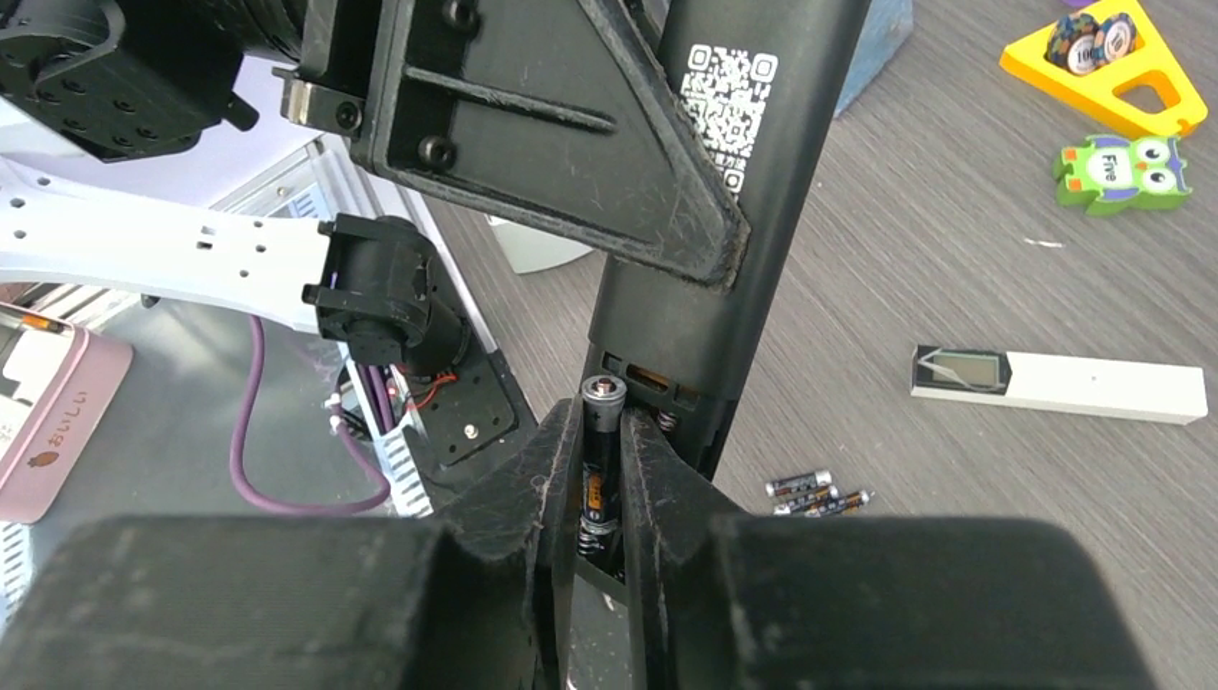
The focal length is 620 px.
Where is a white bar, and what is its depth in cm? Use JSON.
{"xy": [1093, 385], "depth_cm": 36.7}
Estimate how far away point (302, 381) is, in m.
0.55
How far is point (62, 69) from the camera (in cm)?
19.6
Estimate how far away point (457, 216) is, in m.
0.57
